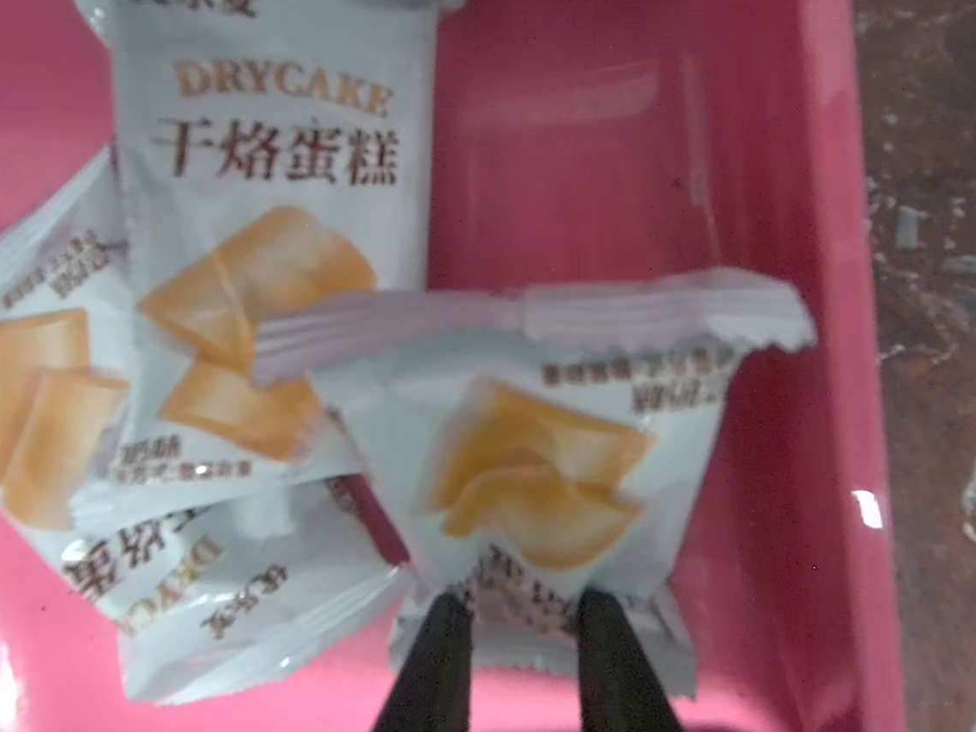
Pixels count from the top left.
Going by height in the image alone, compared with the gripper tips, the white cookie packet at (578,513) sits higher.
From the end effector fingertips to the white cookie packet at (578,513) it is 0.03 meters.
